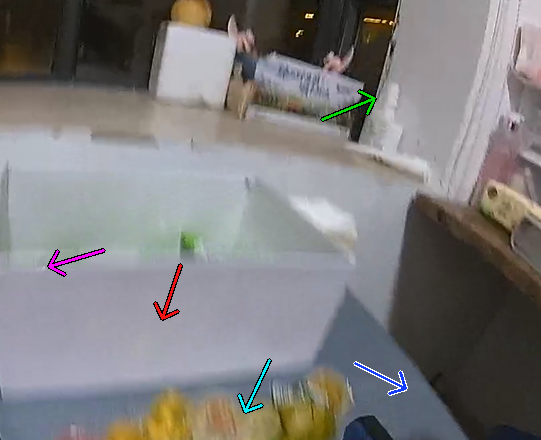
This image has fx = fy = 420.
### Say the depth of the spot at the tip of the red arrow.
275 millimeters.

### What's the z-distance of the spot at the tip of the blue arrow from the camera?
404 millimeters.

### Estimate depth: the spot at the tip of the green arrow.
1062 millimeters.

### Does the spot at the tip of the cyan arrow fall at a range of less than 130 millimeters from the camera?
No.

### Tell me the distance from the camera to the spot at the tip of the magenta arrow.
218 millimeters.

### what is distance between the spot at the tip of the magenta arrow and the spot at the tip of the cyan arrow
169 millimeters.

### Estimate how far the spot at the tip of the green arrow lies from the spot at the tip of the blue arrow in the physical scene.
837 millimeters.

